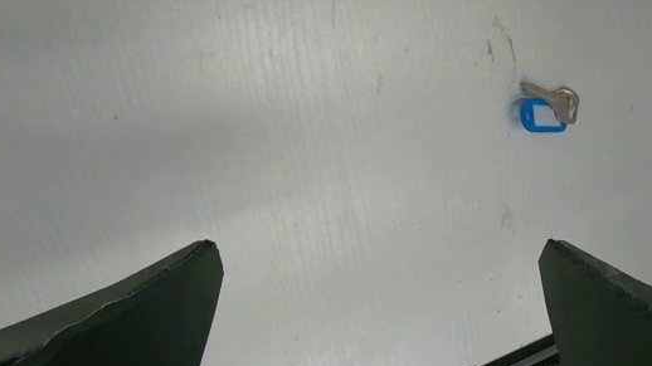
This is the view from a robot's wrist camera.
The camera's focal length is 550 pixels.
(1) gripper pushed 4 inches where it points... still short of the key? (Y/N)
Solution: Y.
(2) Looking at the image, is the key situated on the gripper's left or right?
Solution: Right, that's it.
